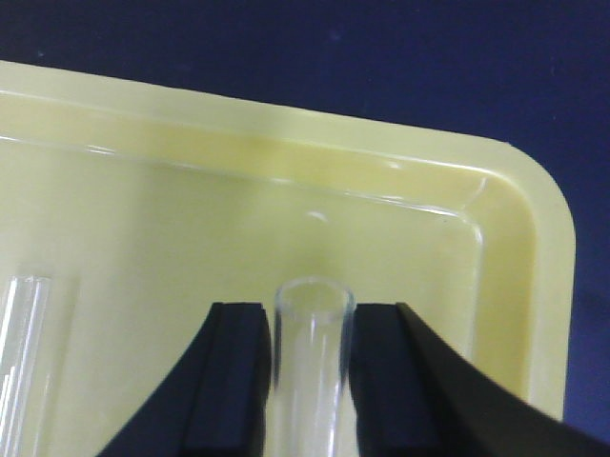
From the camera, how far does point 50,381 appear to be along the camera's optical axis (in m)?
0.192

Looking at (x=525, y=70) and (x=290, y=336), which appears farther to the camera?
(x=525, y=70)

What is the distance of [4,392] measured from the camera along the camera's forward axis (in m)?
0.192

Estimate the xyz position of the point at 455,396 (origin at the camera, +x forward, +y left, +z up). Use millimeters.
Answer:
(76, -24, -29)

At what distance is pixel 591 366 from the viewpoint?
190 mm

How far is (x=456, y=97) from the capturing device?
21.0cm

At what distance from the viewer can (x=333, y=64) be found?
213 millimetres

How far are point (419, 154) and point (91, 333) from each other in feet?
0.491

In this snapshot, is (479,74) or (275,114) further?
(479,74)

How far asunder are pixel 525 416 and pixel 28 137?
0.217 meters

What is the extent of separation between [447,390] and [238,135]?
0.420 feet

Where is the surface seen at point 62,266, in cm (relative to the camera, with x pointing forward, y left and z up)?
(20.0, 10.2, -2.1)

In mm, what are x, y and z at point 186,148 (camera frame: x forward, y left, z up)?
(194, 49, 28)

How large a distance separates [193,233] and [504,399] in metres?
0.149

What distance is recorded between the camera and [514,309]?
0.174 meters

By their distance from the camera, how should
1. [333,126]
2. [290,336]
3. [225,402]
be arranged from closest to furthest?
[225,402]
[290,336]
[333,126]

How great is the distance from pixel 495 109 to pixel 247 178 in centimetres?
11.3

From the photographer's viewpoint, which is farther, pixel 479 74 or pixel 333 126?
pixel 479 74

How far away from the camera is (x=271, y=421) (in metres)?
0.144

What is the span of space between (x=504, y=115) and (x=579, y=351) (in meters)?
0.102

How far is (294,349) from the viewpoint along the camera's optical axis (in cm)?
11.3

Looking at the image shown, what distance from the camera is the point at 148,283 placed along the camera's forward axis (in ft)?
0.648

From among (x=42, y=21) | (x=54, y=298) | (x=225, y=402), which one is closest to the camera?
(x=225, y=402)
